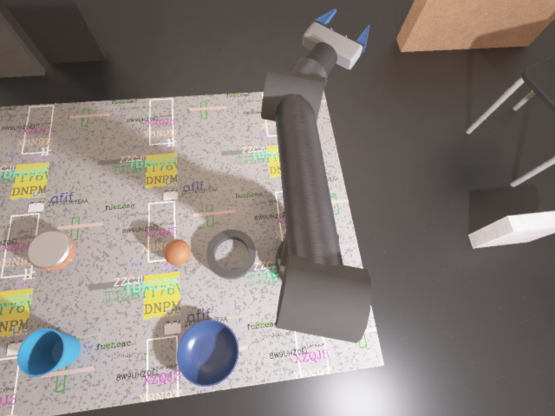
Find the distance between the can @ <51, 250> and the camera. Measure in m. A rough figure will do. Answer in a sentence.

From the viewpoint of this photo, the can @ <51, 250> is 0.70 meters away.

Where along the depth axis is the spot at <257, 383>, counting from the camera, in m? A rough figure will do. Answer in a sentence.

The camera sees the spot at <257, 383> at a depth of 0.67 meters.

Which is closest to the camera between the spot at <127, 207> and the cup @ <47, 352>? Answer in a sentence.

The spot at <127, 207> and the cup @ <47, 352> differ in depth, and the closer of them is the cup @ <47, 352>.

